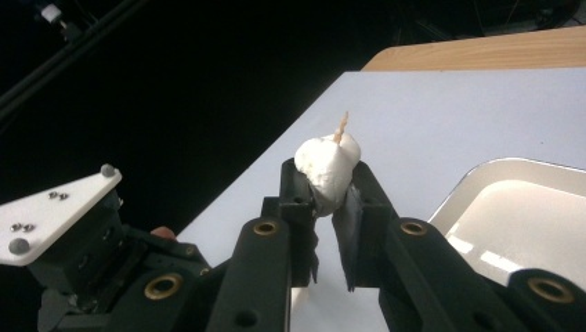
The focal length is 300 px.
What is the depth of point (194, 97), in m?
0.967
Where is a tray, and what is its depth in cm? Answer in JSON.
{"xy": [509, 217], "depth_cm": 21.1}
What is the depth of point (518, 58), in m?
0.344
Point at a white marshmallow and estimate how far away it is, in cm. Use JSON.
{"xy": [326, 161], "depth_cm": 9.1}
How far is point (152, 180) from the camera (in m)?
0.976
